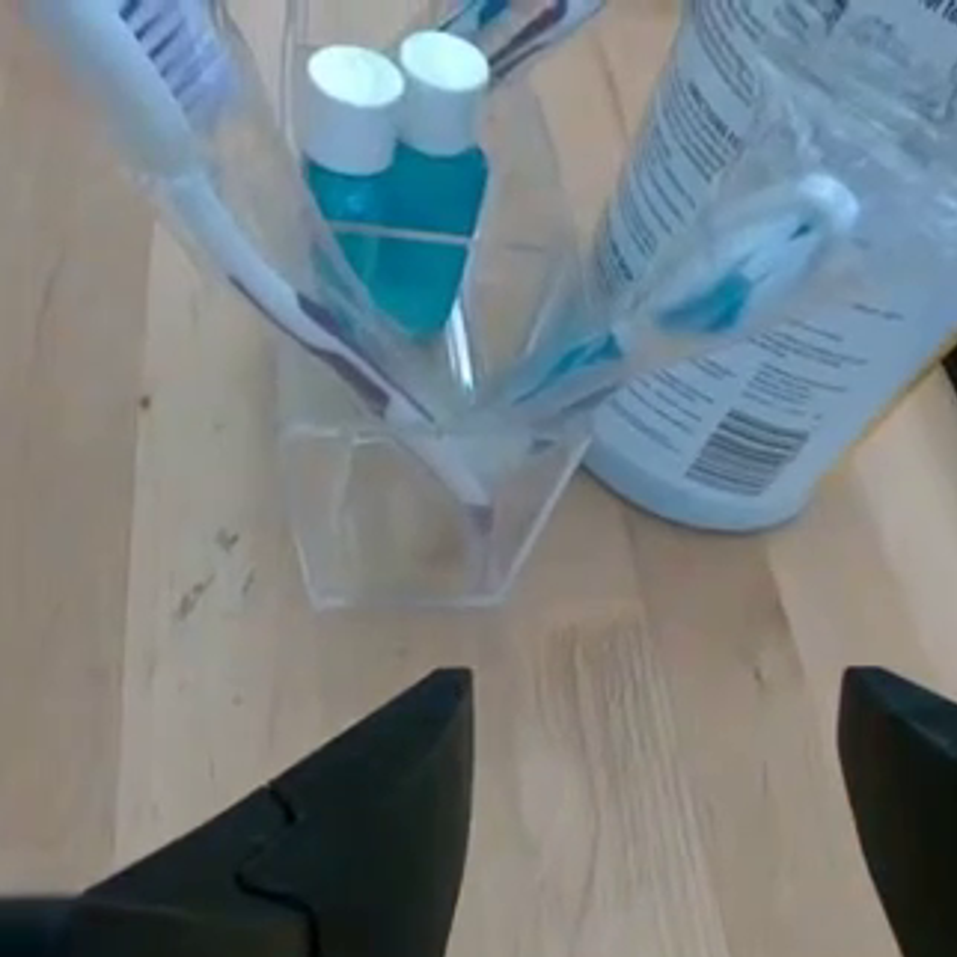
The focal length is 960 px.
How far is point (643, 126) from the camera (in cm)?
23.8
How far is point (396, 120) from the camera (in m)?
0.225
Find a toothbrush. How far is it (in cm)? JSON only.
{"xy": [147, 49], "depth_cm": 11.2}
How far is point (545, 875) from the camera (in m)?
0.232
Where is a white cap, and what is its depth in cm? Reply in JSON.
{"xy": [352, 87], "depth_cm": 21.7}
